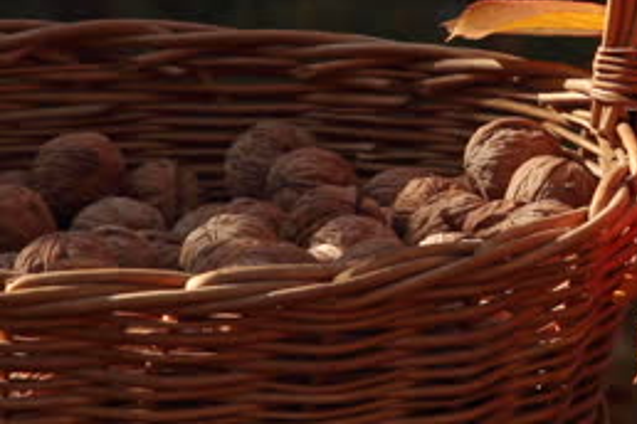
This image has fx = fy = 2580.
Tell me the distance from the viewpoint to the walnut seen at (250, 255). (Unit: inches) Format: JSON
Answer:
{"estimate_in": 35.5}
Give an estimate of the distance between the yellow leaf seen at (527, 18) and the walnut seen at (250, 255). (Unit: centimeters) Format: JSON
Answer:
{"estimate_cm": 13.3}
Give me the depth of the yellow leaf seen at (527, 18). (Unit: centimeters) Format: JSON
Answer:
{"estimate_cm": 93.9}
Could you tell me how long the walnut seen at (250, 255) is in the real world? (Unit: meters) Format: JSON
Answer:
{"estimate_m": 0.042}
